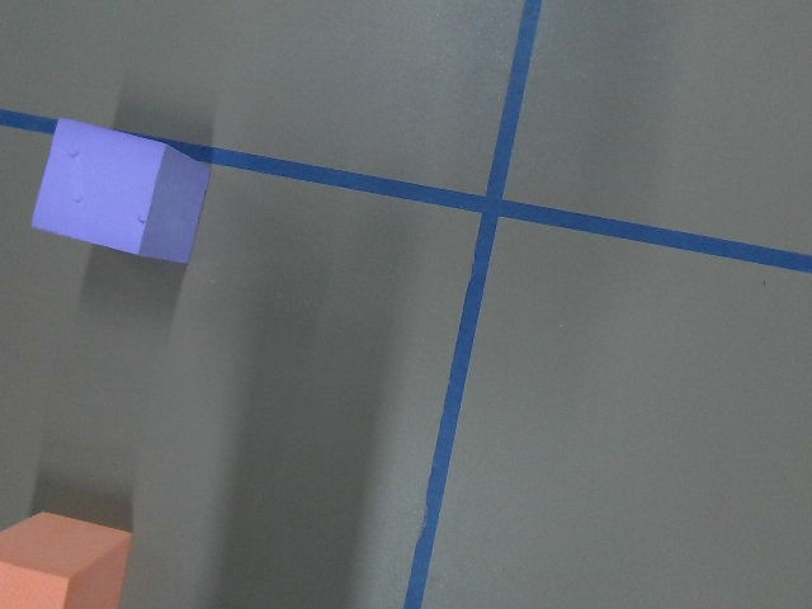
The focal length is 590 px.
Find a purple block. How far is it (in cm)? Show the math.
Location: (119, 190)
Opposite edges: (108, 247), (136, 137)
Span in the image = sqrt((136 - 108)**2 + (247 - 137)**2) = 114 px
Physical span ~ 5.9 cm
Depth = focal length * physical span / span in the image = 590 * 5.9 / 114 = 30.5 cm
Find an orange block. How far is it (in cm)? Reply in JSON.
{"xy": [60, 563], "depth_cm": 31.4}
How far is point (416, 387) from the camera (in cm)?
35.5
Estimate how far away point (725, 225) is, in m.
0.347
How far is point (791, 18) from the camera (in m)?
0.346
